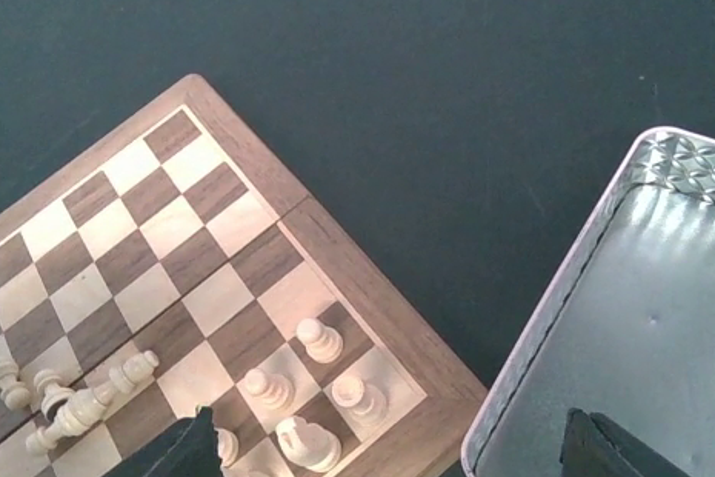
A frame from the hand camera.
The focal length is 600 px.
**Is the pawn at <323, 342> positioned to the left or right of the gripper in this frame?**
left

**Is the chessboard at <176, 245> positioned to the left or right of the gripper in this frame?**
left

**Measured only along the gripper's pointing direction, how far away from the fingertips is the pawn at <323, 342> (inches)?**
5.5 inches

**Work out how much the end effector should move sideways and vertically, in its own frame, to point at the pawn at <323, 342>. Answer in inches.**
left by 1.1 inches, then down by 3.2 inches

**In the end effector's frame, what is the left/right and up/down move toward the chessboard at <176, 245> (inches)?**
left by 4.5 inches, then down by 2.9 inches

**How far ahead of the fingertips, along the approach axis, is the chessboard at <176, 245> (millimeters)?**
217 millimeters

